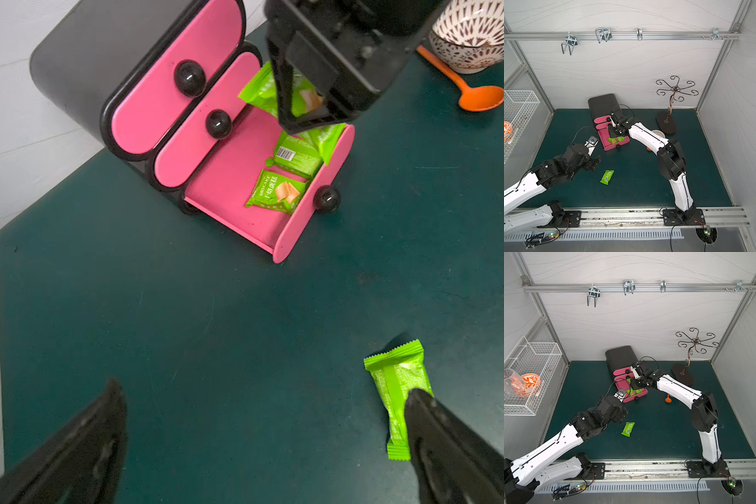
The orange spoon seen at (478,97) is at a depth of 32.1 centimeters.
Looking through the wrist camera, the vertical separation between the gripper's forward line and the orange spoon seen at (478,97) is 8.3 centimeters up.
Compared with the fingertips, the orange spoon seen at (478,97) sits off to the side by 24.1 centimeters right.
